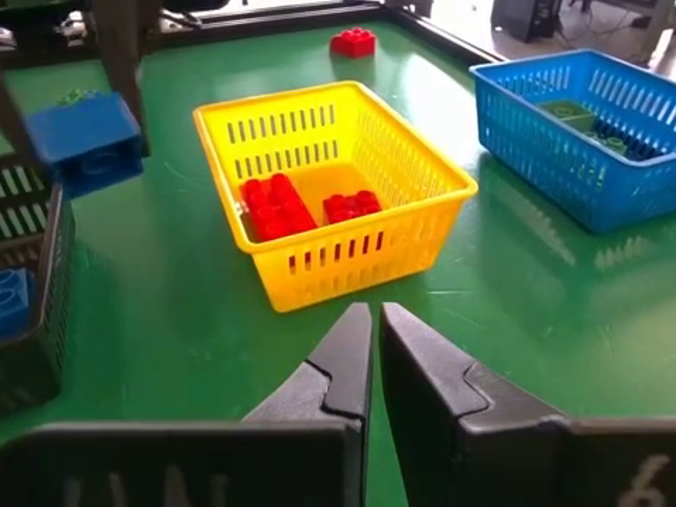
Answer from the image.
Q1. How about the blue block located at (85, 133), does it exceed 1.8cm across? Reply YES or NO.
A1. YES

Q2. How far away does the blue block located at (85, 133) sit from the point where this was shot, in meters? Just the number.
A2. 0.158

